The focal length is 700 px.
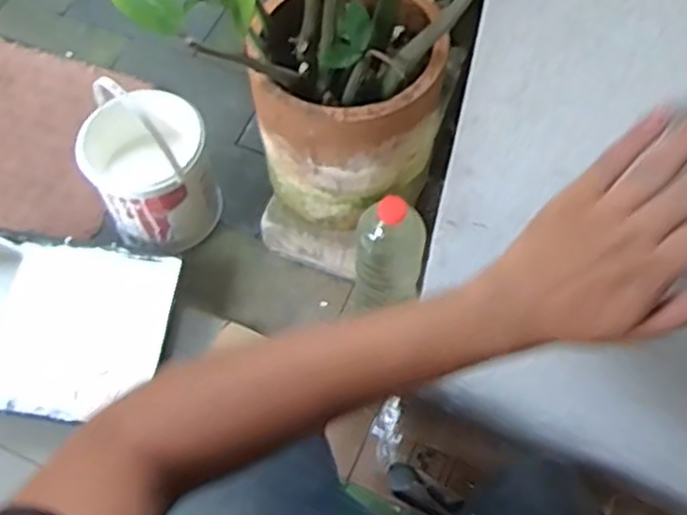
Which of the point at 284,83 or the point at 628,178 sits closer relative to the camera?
the point at 628,178

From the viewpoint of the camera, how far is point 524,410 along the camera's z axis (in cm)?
85.5

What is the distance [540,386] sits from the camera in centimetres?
83.1

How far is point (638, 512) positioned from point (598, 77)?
28.59 inches

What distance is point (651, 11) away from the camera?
0.345 m

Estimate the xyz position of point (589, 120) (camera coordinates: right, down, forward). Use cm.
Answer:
(14.5, -8.1, 41.8)

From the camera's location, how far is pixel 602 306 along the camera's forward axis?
39.1 cm

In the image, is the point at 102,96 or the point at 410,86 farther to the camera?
the point at 102,96

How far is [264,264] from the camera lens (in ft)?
3.786

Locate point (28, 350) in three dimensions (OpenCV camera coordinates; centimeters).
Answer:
(-50.1, 14.7, 108.8)

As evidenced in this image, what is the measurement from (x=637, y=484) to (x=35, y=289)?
3.045 feet

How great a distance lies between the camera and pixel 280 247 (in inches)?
43.88

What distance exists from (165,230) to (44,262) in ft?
0.685

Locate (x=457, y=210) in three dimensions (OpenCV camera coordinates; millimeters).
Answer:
(91, -37, 562)

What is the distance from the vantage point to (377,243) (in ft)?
2.752

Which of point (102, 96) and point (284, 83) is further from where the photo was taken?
point (102, 96)

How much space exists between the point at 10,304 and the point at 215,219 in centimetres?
36.3

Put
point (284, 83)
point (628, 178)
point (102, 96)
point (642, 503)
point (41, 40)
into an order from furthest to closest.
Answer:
point (41, 40) > point (102, 96) > point (642, 503) > point (284, 83) > point (628, 178)

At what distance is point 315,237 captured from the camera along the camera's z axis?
3.407 feet

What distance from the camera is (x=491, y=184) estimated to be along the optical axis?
1.678 feet

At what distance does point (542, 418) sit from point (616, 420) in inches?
3.21

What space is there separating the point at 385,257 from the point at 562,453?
32.2 centimetres

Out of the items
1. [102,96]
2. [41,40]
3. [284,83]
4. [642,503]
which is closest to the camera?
[284,83]
